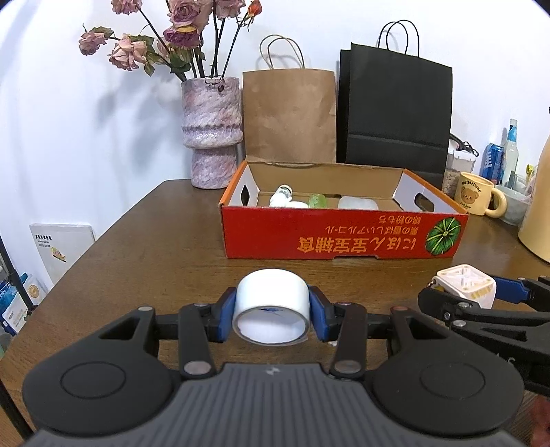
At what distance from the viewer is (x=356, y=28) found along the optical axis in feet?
1.491

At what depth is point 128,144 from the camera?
1.980 ft

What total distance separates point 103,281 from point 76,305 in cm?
5.1

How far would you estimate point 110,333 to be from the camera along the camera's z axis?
0.237 ft

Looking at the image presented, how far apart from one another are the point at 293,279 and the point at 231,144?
0.430 metres

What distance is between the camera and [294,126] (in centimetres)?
51.7

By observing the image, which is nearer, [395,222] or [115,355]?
[115,355]

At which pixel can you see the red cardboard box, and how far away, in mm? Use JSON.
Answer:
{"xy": [343, 237], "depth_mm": 292}

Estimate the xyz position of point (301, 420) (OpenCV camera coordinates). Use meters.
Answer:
(0.006, 0.039, 0.042)

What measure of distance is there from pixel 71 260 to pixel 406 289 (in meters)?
1.095

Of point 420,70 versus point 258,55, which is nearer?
point 420,70

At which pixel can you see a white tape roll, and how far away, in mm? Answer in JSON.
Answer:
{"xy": [271, 303], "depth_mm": 122}

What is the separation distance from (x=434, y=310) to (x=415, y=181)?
359 mm

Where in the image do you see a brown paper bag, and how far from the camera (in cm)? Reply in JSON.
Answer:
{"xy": [288, 115], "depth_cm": 51.1}

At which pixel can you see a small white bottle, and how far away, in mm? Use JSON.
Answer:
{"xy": [282, 196], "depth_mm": 427}

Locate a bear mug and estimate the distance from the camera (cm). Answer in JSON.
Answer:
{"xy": [475, 197], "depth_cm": 44.2}

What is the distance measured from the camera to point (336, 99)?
20.27 inches

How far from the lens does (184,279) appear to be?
277mm

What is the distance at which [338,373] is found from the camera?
0.188 ft

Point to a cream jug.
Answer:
[536,213]

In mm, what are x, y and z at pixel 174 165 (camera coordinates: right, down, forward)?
(-264, -170, 633)

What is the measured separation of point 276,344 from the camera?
0.139 m

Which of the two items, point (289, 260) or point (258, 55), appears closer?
point (289, 260)
